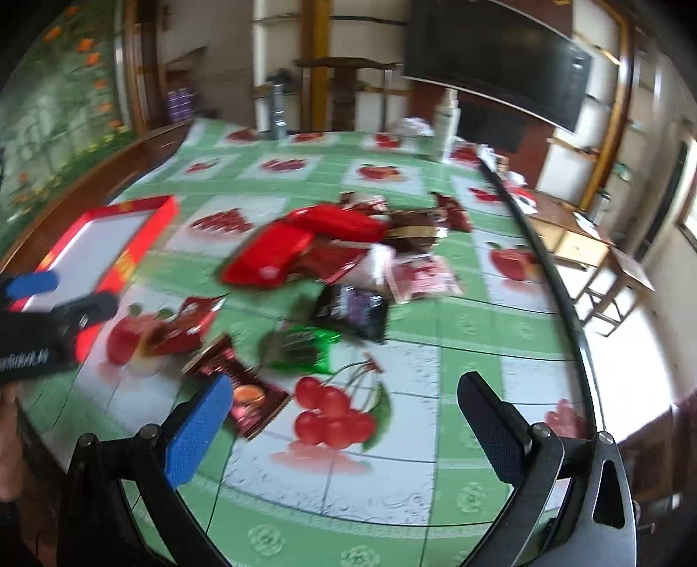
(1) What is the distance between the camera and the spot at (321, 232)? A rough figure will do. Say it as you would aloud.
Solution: Two hundred eighty-seven millimetres
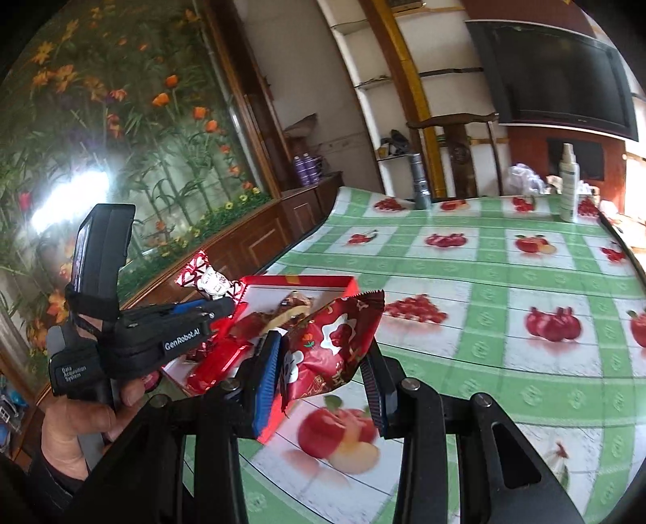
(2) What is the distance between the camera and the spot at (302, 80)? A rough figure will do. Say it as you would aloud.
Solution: One thousand four hundred sixty-seven millimetres
